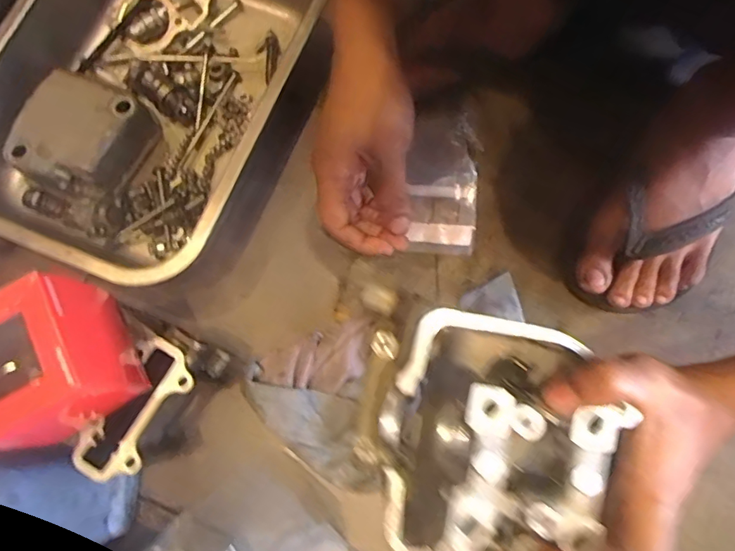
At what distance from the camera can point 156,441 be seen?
0.365 m

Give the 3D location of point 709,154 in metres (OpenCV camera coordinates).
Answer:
(0.268, -0.095, 0.372)

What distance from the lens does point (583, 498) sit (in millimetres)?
209

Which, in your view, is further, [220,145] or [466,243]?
[220,145]

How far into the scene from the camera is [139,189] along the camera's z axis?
1.491ft

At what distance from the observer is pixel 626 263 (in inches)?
15.45

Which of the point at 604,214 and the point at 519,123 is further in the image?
the point at 519,123

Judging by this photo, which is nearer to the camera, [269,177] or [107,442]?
[107,442]

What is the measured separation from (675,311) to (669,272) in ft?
0.148

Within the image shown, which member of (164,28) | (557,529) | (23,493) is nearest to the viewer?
(557,529)

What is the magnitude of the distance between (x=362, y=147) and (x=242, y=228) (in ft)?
0.648

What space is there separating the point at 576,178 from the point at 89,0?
0.527m

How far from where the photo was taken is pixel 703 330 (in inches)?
16.13

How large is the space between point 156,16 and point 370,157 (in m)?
0.349

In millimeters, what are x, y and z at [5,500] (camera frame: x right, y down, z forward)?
(-222, 137, 295)

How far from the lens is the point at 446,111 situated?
435 millimetres

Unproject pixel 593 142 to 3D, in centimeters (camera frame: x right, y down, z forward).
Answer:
(21.3, -12.6, 44.9)

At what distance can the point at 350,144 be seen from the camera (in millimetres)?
299

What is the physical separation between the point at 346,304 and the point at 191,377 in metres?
0.145

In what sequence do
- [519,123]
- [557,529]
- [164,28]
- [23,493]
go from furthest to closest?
[164,28] → [519,123] → [23,493] → [557,529]

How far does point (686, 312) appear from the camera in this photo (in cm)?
41.4

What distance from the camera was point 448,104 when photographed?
1.423 ft

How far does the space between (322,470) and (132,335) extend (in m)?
0.179
